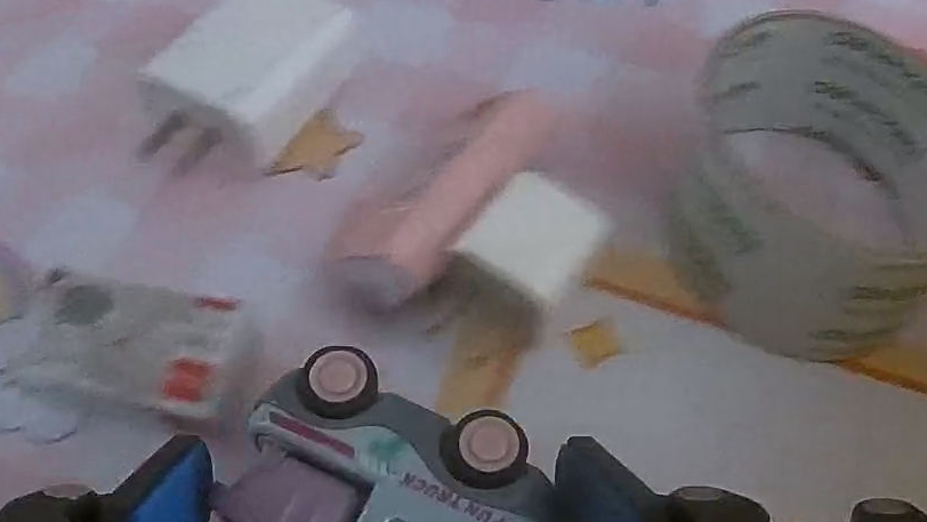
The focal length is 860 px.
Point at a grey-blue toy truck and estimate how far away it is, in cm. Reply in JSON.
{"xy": [409, 520], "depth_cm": 12.7}
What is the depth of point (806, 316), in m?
0.18
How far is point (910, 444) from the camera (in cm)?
18.0
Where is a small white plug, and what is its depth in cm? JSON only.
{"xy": [529, 246], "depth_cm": 19.1}
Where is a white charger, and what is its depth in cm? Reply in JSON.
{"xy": [249, 74], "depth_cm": 22.4}
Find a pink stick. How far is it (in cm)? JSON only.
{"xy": [443, 189], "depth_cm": 20.3}
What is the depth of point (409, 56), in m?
0.26
